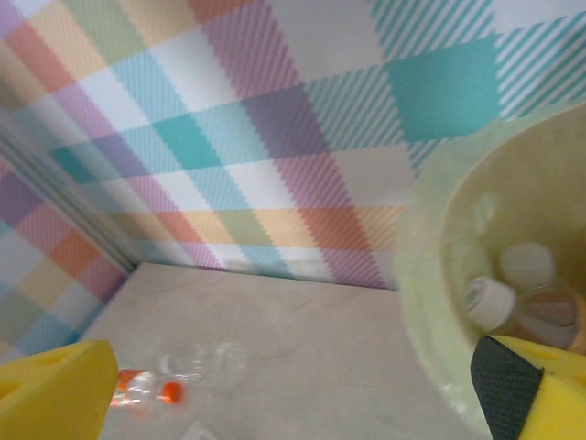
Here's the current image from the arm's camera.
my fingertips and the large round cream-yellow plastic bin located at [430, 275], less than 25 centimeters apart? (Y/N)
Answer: Y
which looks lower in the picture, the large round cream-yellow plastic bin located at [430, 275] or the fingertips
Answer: the fingertips
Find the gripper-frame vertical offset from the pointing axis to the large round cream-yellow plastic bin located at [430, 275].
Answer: down: 4.3 centimeters
